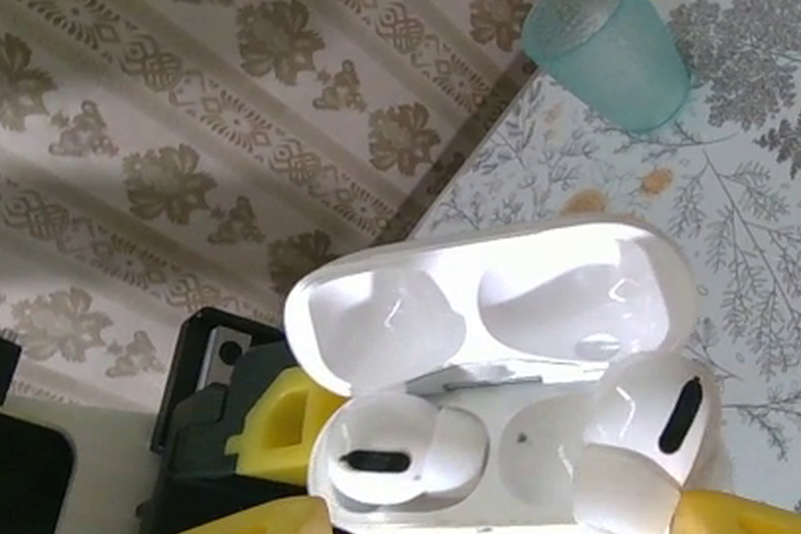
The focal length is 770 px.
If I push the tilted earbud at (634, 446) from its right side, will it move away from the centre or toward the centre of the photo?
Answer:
toward the centre
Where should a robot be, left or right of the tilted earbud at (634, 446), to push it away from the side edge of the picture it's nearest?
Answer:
right
